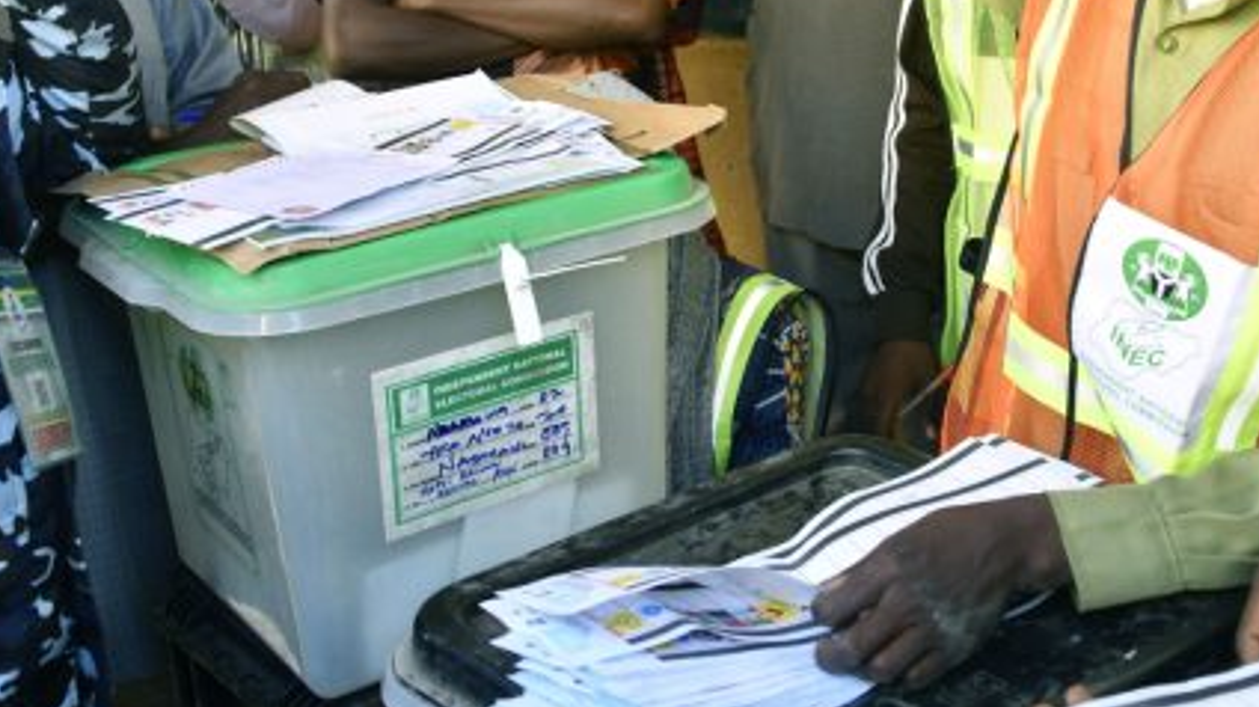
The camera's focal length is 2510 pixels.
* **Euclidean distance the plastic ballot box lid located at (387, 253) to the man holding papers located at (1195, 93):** 0.7 m
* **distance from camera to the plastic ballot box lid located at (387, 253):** 2.0 m
